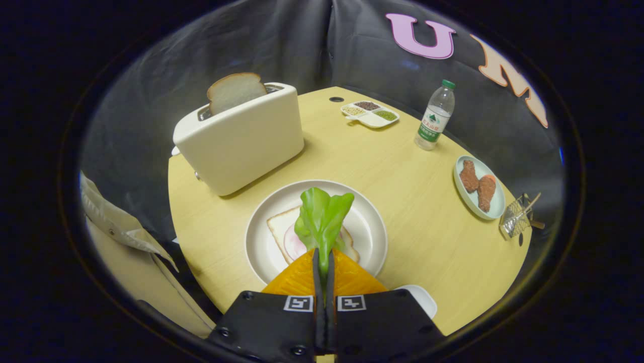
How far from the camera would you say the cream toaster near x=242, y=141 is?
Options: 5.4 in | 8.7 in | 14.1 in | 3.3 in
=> 8.7 in
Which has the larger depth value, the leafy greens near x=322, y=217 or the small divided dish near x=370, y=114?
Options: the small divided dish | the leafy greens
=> the small divided dish
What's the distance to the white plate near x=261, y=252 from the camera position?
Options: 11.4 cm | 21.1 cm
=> 21.1 cm
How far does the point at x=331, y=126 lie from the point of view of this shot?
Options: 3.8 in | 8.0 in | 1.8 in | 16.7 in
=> 16.7 in
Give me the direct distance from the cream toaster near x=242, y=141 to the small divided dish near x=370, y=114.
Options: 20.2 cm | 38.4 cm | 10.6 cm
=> 38.4 cm
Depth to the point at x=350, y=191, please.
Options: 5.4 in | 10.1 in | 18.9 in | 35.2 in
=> 10.1 in
